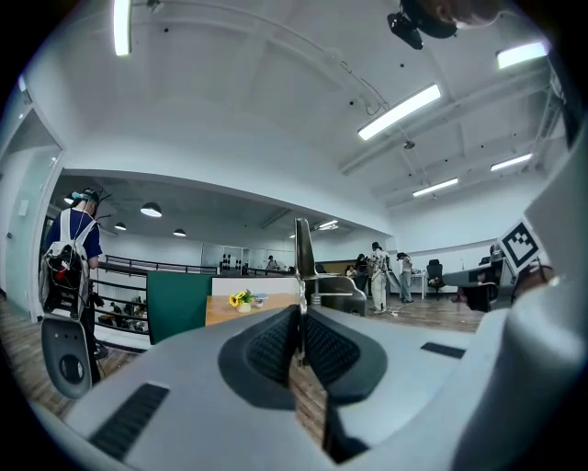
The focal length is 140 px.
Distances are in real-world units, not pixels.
Could you work out the distance between the spot at (248,170) and the spot at (332,111)?
Answer:
1.82 m
What's the camera's distance to the spot at (341,242)?
Answer:
5.87 m
What is the depth value of the spot at (248,170)?
Answer:
1.90 m
how about the spot at (332,111), is it farther than 1 m from the camera
Answer:
yes
How do the spot at (391,172) and the spot at (322,126) compare, which is closer to the camera?
Answer:
the spot at (322,126)
What is the Euclidean distance between the spot at (391,172) and the spot at (266,193)?
Answer:
3.32 m
